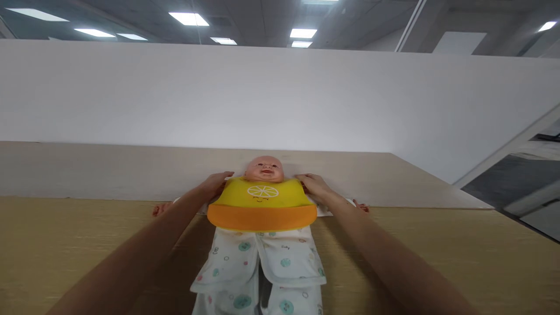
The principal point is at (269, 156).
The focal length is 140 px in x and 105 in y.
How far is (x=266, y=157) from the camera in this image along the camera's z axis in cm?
42.4

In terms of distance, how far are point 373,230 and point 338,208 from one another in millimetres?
67

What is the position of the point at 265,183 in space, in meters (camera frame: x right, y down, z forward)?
(-0.012, 0.097, 0.389)

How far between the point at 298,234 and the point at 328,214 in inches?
4.70

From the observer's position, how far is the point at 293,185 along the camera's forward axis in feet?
1.279

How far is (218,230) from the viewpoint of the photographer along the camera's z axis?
258 millimetres

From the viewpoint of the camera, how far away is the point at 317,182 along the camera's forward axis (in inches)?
13.75

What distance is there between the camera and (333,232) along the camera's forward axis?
1.025 feet

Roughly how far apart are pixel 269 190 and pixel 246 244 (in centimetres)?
13.9

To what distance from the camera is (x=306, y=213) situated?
0.876ft

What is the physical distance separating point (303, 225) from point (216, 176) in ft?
0.796

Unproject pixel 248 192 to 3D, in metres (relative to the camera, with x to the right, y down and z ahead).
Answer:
(-0.049, 0.112, 0.330)

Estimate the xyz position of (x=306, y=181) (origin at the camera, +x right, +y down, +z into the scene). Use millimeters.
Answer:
(93, 84, 360)

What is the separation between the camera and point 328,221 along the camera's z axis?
33.8cm

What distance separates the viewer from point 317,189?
1.076 ft

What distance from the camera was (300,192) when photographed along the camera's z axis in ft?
1.155
